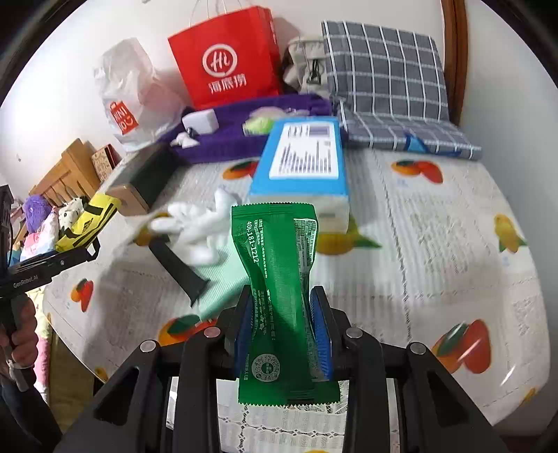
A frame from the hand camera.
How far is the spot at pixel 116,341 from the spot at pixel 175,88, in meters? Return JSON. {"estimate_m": 0.629}
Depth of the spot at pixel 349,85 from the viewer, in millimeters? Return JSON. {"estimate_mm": 321}
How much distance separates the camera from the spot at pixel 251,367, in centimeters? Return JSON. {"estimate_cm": 8.6}
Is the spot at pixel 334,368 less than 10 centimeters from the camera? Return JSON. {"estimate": true}
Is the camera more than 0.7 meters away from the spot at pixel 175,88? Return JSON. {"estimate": false}
